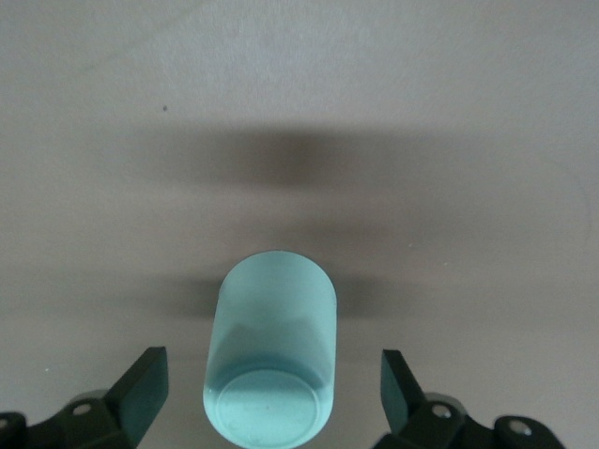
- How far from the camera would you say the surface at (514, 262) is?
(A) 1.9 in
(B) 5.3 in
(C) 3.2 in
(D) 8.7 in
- (D)
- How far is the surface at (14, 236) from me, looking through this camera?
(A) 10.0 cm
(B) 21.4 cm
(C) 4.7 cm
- (B)
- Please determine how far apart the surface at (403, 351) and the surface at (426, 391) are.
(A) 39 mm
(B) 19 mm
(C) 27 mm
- (A)
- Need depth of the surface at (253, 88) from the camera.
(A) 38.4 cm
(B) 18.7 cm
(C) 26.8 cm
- (B)
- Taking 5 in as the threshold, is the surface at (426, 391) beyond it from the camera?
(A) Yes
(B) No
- (A)
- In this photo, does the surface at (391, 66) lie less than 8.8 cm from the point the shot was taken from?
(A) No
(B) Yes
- (A)
